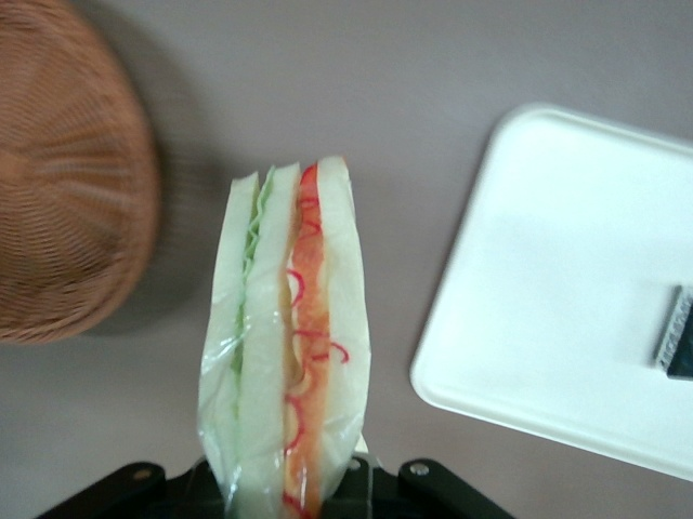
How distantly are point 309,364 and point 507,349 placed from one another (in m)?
0.31

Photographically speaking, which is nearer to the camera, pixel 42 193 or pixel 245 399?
pixel 245 399

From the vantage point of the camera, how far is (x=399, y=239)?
0.35m

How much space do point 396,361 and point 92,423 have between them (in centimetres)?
33.3

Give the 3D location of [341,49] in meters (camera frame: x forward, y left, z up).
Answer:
(0.318, 0.006, 0.164)

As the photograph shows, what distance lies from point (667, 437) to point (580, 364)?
0.11 m

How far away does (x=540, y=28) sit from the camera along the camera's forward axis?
0.981 feet

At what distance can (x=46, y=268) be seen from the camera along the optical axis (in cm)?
38.5

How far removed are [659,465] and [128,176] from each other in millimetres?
535

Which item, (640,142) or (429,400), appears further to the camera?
(429,400)

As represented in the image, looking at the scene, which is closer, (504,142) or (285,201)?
(285,201)

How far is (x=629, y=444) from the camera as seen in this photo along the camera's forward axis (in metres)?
0.38

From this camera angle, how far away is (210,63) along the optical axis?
1.081 feet

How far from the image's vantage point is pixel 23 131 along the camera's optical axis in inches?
13.39

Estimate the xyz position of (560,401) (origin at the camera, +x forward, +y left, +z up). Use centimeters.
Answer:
(37.7, -19.0, -12.4)

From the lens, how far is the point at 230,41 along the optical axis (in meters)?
0.32

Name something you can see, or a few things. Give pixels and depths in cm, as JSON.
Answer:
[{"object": "wrapped sandwich", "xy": [287, 357], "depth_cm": 9.8}]

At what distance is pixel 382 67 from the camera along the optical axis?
318mm
